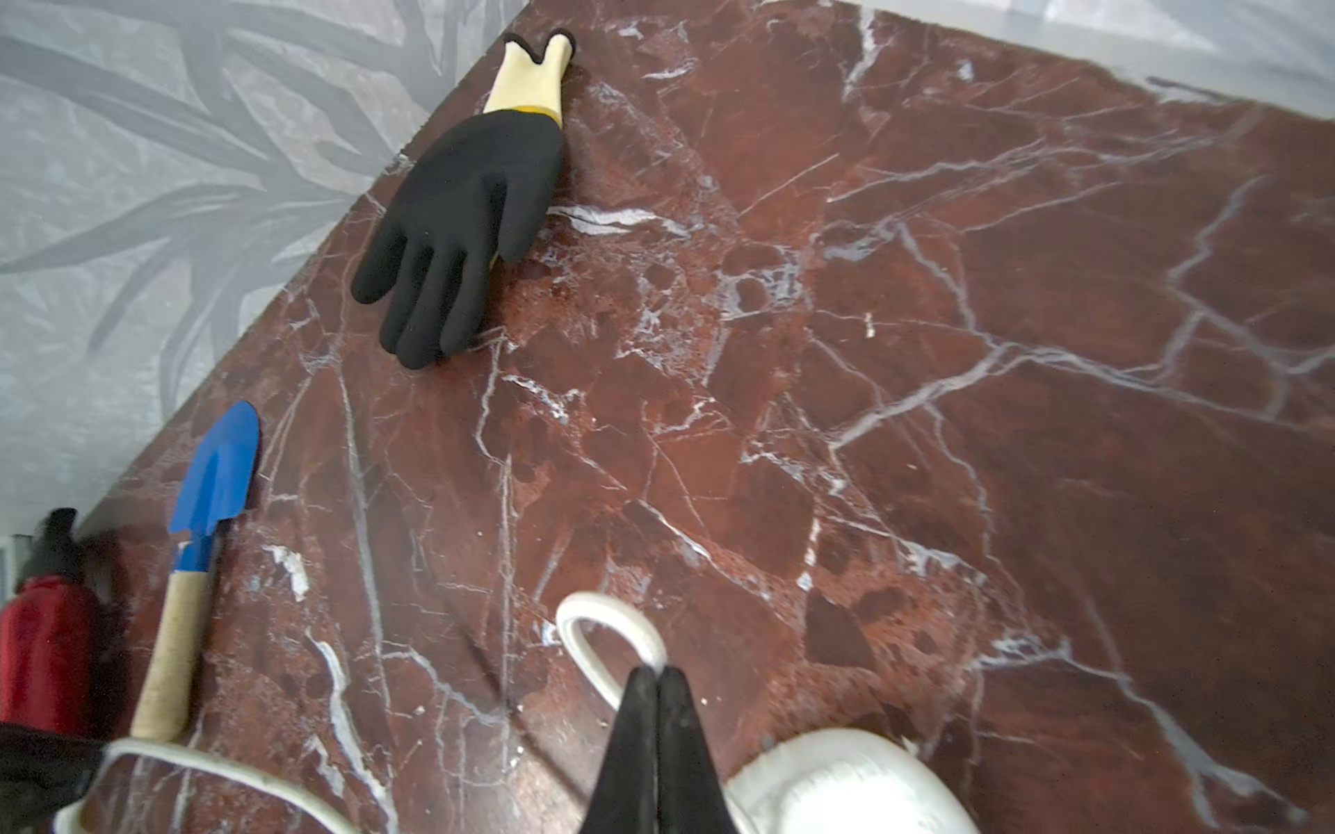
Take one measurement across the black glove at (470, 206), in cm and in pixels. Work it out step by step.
Actual span ~ 23.4 cm
Edges: (382, 344), (568, 56)
Span in pixels = sqrt((568 - 382)**2 + (344 - 56)**2) = 343 px
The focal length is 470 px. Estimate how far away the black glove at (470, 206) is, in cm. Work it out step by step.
Distance from the camera = focal length * actual span / span in pixels = 470 * 23.4 / 343 = 32.1 cm
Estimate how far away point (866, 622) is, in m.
0.184
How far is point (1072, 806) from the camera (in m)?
0.150
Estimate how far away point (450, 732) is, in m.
0.227
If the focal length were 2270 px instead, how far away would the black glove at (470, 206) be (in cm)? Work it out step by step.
Distance from the camera = focal length * actual span / span in pixels = 2270 * 23.4 / 343 = 154.9 cm
